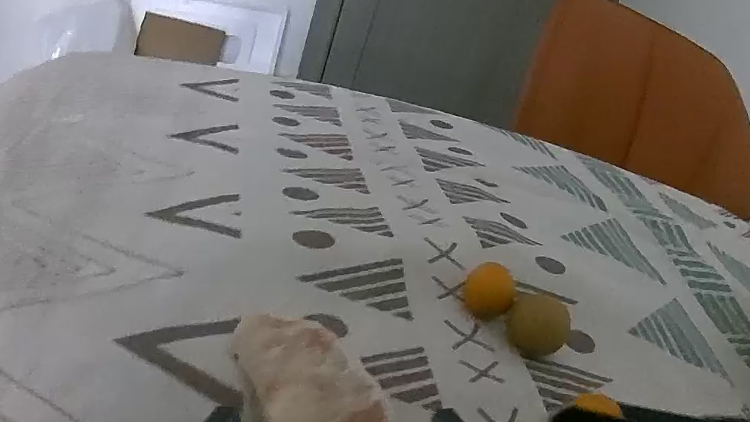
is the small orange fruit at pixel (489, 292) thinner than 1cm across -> no
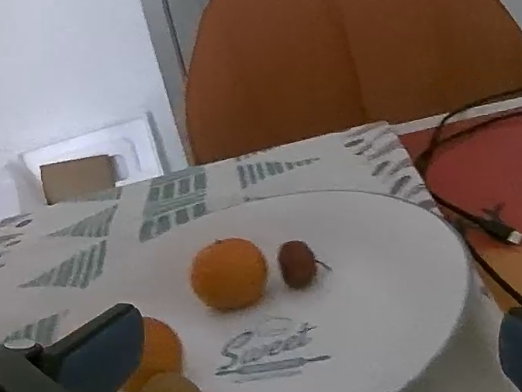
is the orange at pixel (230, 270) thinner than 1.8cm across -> no
